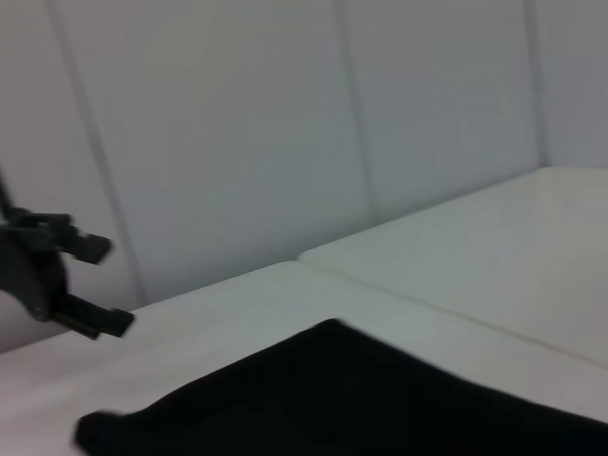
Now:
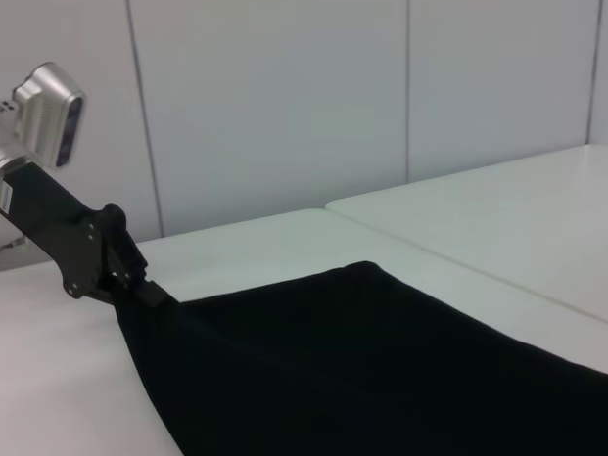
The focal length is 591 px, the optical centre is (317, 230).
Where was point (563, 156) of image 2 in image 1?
[522, 180]
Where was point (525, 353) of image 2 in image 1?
[487, 396]
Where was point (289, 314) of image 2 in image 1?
[263, 379]
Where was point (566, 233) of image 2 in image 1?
[525, 263]
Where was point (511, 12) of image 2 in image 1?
[454, 52]
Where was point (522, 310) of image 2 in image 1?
[485, 350]
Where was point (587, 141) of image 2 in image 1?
[544, 163]
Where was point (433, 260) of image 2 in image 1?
[400, 305]
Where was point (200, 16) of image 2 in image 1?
[156, 91]
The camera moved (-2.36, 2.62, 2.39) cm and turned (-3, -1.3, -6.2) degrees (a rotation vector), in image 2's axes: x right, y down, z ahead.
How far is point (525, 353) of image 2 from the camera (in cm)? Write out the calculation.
Same point in image 1: (487, 396)
Lens distortion: small
Without the rotation = (487, 396) rotated by (3, 1.3, 6.2) degrees = (482, 382)
Disparity in x = 482 - 525 = -43 px
Pixels from centre = 482 - 317 = 165 px
Depth = (focal length * move right - pixels from centre * move ahead) / disparity = (591 * (-2.36) - 165 * 2.39) / (-43) = (-1394.76 - 394.35) / (-43) = -1789.11 / (-43) = 41.6 cm
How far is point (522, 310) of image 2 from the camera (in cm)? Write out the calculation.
Same point in image 1: (485, 350)
Lens distortion: small
Without the rotation = (485, 350) rotated by (3, 1.3, 6.2) degrees = (486, 337)
Disparity in x = 486 - 522 = -36 px
Pixels from centre = 486 - 317 = 169 px
Depth = (focal length * move right - pixels from centre * move ahead) / disparity = (591 * (-2.36) - 169 * 2.39) / (-36) = (-1394.76 - 403.91) / (-36) = -1798.67 / (-36) = 50.0 cm
